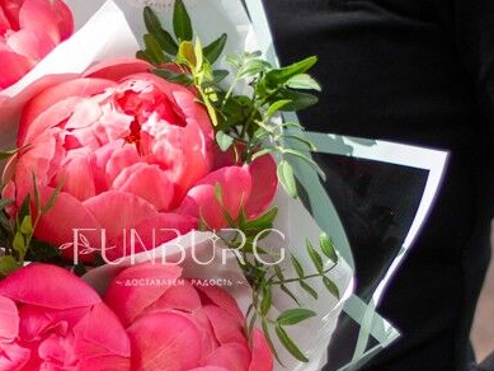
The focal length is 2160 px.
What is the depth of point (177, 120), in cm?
93.5
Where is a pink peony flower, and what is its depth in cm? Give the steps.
Position in the image: (127, 161)
Opposite edges: (18, 144), (274, 189)
Apparent span = sqrt((274 - 18)**2 + (189 - 144)**2) = 260 px
Real span ~ 11.2 cm
Distance = focal length * real span / apparent span = 2160 * 11.2 / 260 = 93.0 cm
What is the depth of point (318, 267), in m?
0.960
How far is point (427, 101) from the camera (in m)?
1.121
